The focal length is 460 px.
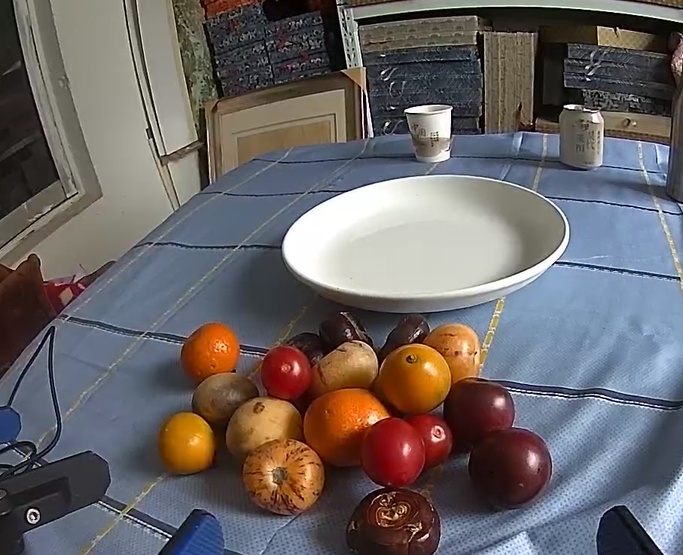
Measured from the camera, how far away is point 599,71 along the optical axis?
3.931 feet

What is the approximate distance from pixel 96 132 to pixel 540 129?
1468 millimetres

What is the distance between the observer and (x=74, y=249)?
1.334 metres

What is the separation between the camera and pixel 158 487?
0.808ft

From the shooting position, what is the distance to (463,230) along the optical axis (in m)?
0.452

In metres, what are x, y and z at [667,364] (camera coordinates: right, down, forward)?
(0.217, 0.049, 0.251)

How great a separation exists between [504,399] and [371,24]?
155.3 cm

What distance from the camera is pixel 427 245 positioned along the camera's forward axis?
435mm

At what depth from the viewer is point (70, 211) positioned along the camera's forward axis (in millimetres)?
1341

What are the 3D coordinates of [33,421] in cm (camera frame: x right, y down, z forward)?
(-29.1, 11.0, 34.6)

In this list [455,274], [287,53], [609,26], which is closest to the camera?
[455,274]

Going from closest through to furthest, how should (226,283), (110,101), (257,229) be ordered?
1. (226,283)
2. (257,229)
3. (110,101)

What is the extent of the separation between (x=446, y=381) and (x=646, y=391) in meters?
0.136

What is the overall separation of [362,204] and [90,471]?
0.417 m

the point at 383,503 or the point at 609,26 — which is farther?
the point at 609,26

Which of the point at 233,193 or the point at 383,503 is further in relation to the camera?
the point at 233,193

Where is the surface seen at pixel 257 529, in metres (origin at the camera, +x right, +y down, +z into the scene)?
(-0.046, 0.122, 0.204)

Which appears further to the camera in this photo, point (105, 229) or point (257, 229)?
point (105, 229)

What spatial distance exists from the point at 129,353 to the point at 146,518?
0.211 m

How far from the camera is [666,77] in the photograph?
43.41 inches

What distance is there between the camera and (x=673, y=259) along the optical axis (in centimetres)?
36.1

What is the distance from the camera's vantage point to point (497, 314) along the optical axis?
0.337 m

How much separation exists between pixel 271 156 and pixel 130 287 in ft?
1.511
